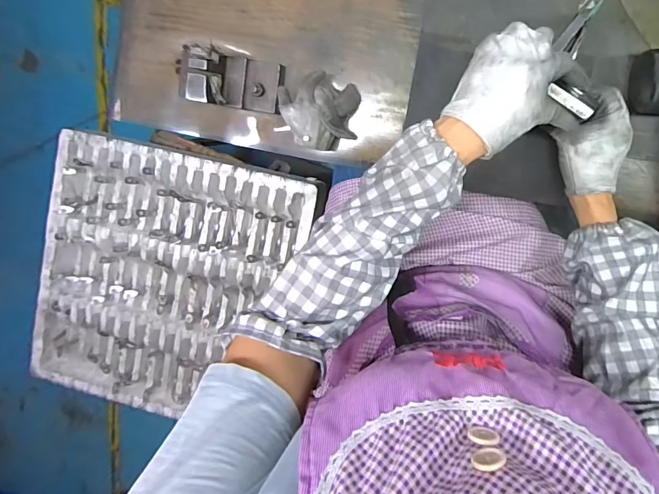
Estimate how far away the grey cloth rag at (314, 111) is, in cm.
48.8
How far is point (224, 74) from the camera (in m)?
0.451
